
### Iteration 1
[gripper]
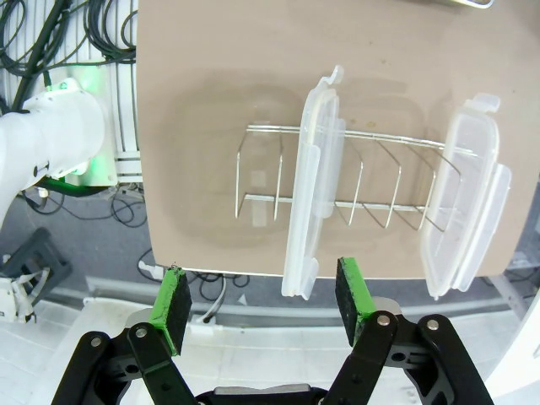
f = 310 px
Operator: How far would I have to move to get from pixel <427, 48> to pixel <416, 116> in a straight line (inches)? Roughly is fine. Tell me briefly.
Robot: roughly 3 inches
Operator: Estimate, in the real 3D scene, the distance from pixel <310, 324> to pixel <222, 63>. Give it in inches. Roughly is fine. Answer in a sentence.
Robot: I get 61 inches.

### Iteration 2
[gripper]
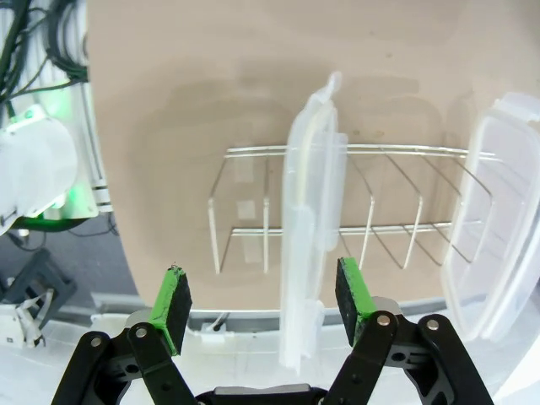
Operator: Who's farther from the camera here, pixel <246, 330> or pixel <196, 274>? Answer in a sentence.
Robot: Pixel <246, 330> is farther.
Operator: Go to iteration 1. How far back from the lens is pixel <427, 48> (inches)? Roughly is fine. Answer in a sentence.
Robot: I'd estimate 12 inches.
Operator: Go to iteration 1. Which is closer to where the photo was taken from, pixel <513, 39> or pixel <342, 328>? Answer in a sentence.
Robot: Pixel <513, 39> sits closer.
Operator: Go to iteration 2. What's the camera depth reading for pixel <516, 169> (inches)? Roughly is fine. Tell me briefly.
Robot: Close to 7 inches.
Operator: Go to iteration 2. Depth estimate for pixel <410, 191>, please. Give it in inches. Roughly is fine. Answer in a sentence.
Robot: I'd say 12 inches.
